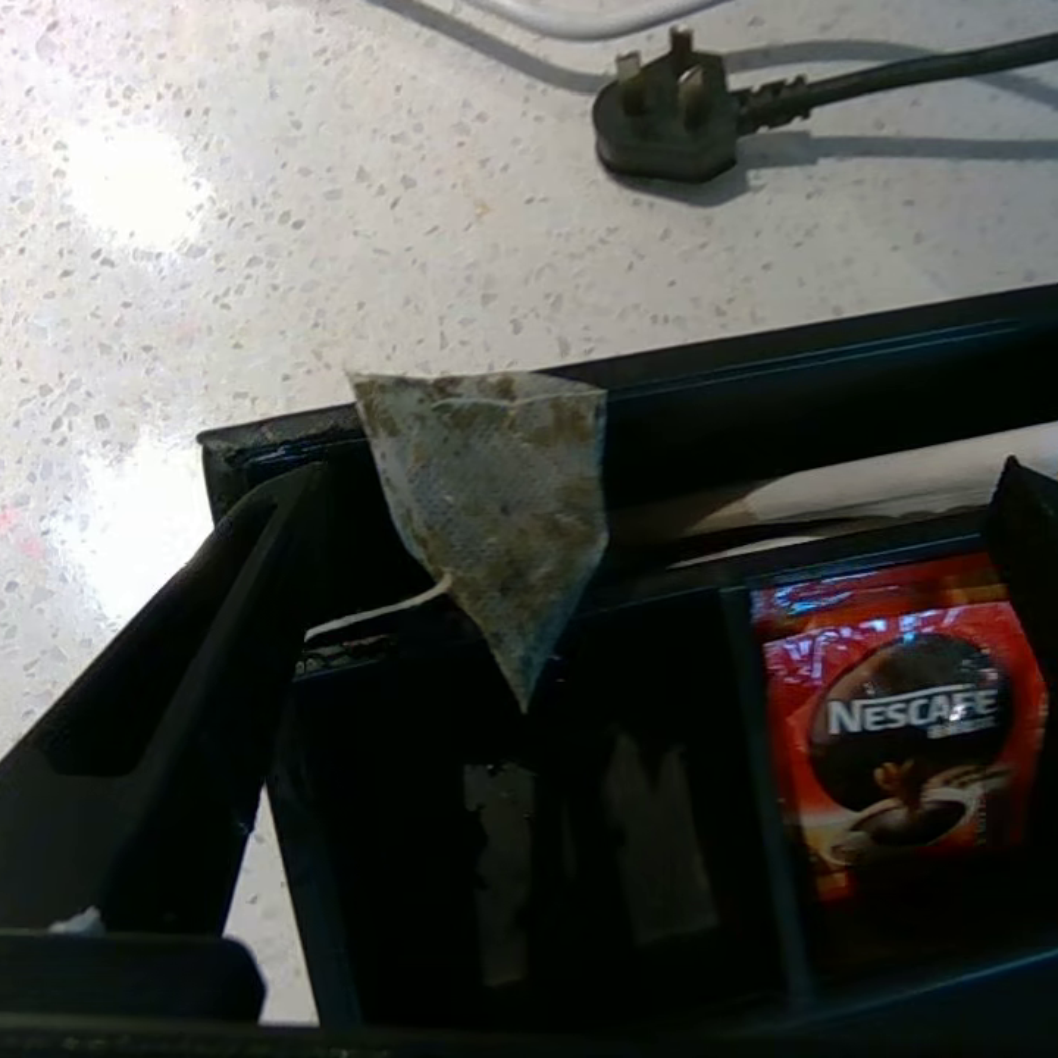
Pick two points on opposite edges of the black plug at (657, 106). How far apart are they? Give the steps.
Physical size: about 3.8 cm
Opposite edges: (592, 112), (736, 101)
Size in pixels = sqrt((736 - 592)^2 + (112 - 101)^2) = 144 px
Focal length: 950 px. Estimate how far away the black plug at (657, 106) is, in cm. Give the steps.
Depth = focal length * physical size / size in pixels = 950 * 3.8 / 144 = 25.1 cm
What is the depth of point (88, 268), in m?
0.24
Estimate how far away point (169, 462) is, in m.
0.23
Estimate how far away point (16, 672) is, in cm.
22.0
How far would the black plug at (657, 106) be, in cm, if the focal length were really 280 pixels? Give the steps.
Depth = focal length * physical size / size in pixels = 280 * 3.8 / 144 = 7.4 cm
